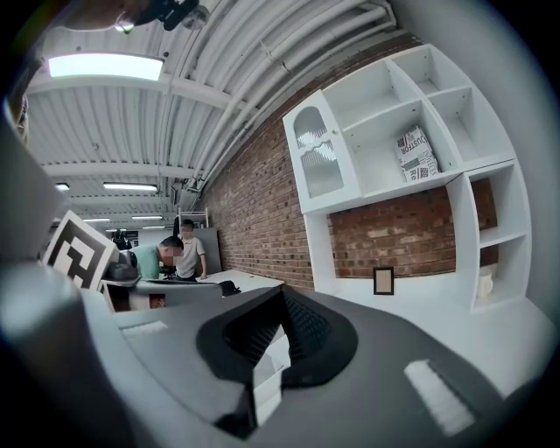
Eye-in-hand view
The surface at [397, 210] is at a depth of 59 centimeters.
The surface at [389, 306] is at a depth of 44 centimeters.
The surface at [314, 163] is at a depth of 61 centimeters.
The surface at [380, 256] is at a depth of 66 centimeters.
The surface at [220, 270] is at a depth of 219 centimeters.
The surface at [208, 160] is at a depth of 244 centimeters.
